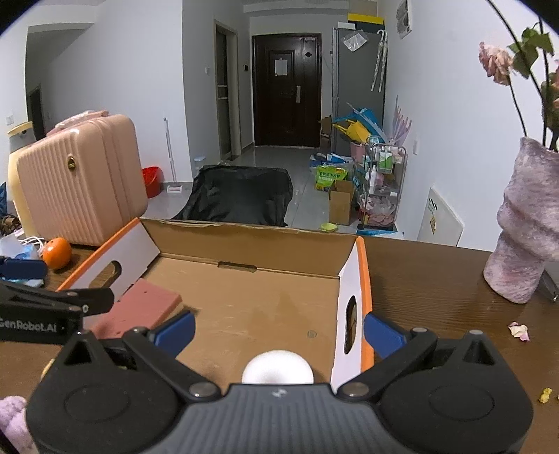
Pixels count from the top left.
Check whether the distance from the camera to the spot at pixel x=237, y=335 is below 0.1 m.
nope
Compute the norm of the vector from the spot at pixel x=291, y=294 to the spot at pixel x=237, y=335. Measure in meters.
0.088 m
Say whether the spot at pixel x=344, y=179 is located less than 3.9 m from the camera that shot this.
yep
